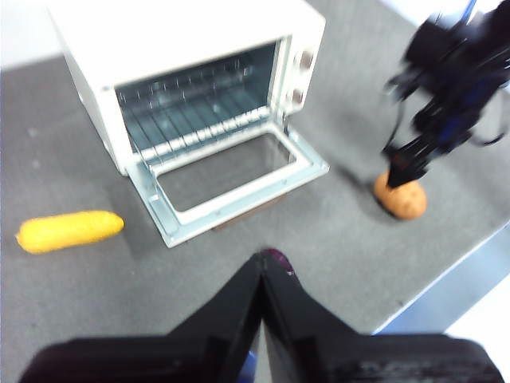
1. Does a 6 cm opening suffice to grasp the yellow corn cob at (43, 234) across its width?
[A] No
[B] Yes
[B] Yes
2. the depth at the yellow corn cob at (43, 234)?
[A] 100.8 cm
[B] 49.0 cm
[B] 49.0 cm
